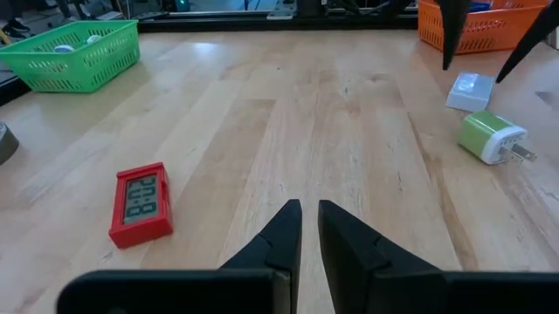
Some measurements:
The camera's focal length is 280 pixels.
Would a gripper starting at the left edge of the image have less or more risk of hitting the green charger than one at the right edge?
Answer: less
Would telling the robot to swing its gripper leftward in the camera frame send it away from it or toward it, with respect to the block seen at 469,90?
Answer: away from it
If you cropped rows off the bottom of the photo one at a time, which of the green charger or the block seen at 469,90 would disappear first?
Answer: the green charger
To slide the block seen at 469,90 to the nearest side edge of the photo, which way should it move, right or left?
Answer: right
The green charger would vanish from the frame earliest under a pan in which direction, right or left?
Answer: left
